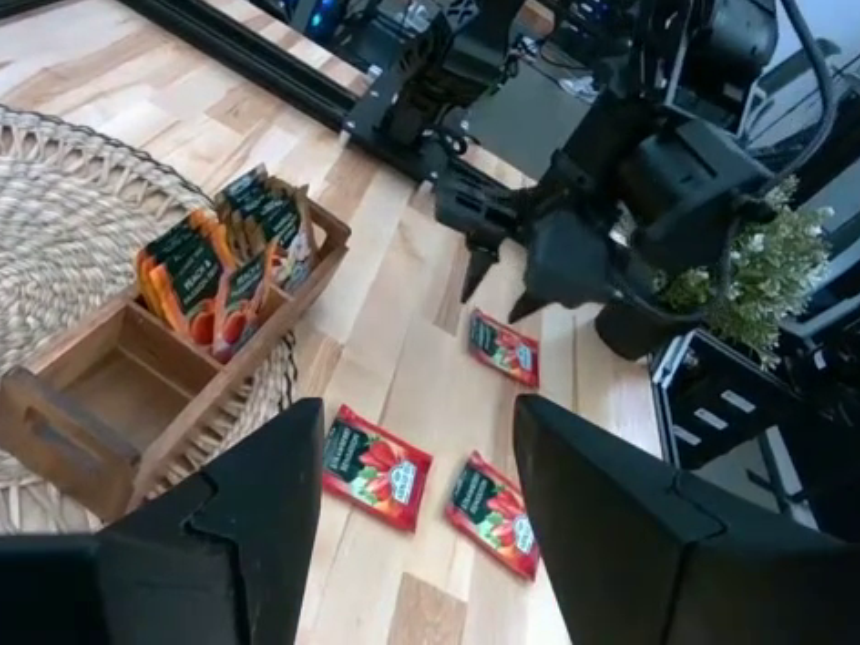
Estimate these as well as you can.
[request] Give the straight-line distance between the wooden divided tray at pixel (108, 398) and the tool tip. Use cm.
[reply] around 26.7 cm
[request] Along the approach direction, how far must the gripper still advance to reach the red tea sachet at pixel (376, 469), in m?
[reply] around 0.237 m
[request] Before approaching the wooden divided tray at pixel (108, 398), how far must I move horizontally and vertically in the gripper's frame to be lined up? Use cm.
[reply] 15.5 cm left, then 9.5 cm down
